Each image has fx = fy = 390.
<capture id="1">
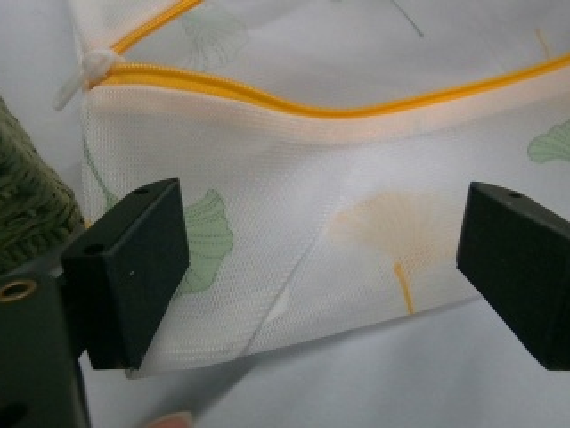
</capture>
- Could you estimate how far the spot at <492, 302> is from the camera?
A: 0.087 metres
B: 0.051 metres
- A
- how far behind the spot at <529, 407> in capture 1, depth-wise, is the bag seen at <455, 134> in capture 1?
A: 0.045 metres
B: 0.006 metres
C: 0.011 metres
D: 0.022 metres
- A
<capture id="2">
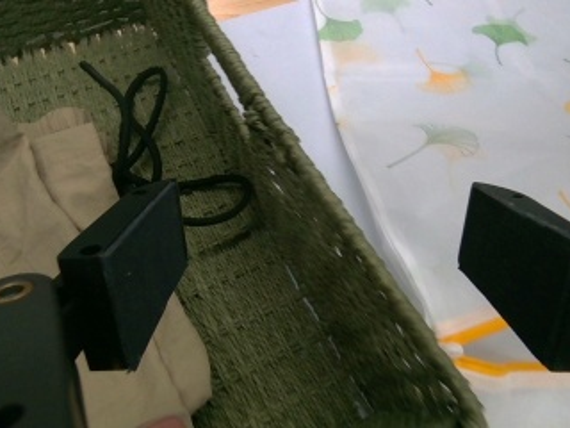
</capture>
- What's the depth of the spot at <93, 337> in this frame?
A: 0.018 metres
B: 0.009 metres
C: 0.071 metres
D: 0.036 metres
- C
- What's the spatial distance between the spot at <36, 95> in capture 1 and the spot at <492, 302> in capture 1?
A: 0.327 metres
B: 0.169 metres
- B
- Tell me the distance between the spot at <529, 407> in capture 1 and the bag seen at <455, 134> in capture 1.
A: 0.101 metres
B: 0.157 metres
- A
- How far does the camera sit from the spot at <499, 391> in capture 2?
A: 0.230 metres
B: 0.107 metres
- A
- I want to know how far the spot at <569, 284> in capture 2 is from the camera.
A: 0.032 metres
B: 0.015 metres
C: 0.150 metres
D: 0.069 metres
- D
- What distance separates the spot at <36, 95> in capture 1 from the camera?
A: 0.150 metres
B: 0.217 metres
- A
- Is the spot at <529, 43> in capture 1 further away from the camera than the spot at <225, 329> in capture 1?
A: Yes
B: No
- A
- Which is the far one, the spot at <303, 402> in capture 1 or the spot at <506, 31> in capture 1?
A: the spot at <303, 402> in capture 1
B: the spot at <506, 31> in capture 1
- B
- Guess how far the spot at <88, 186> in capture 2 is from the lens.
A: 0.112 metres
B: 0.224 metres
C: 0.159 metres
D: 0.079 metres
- B
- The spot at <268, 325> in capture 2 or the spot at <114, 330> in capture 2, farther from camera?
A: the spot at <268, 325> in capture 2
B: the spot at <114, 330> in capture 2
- A
